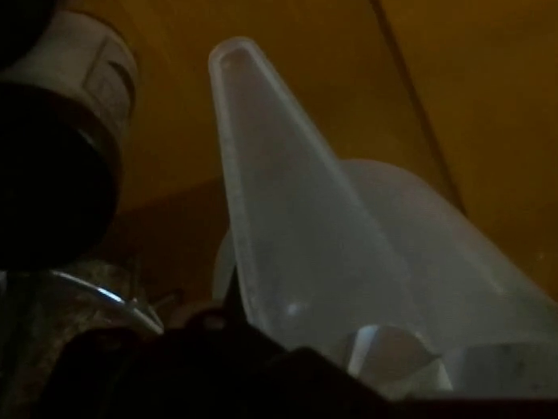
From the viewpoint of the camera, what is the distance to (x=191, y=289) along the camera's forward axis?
26.1 cm

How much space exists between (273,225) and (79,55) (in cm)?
7.1

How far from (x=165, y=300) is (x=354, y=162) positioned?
0.104 meters

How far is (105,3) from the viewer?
7.75 inches

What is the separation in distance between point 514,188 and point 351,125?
85 millimetres

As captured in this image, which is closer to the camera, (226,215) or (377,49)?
(377,49)

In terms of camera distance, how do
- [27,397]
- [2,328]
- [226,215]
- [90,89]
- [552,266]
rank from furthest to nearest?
1. [552,266]
2. [226,215]
3. [2,328]
4. [27,397]
5. [90,89]

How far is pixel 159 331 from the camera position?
0.214 m

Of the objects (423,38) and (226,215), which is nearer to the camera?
(423,38)

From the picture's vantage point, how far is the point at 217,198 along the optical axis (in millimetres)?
240

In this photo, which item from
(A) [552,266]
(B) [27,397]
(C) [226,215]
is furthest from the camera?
(A) [552,266]

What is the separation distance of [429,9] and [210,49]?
0.082m

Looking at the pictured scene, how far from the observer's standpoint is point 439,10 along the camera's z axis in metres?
0.212

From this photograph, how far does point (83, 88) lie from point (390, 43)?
4.65 inches

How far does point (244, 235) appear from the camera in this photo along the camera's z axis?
15.8 centimetres

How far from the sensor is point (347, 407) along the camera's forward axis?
8.5 centimetres

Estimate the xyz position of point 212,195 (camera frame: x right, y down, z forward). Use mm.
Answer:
(-27, -6, 239)

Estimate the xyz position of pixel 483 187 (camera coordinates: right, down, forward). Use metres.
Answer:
(0.091, -0.010, 0.255)

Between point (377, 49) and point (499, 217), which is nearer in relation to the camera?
point (377, 49)

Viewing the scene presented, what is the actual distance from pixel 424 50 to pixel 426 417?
0.167 metres

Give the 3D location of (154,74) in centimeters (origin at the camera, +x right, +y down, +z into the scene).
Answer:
(-4.4, -4.8, 21.1)

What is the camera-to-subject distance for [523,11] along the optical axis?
0.711 feet

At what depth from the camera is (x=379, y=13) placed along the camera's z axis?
0.690ft
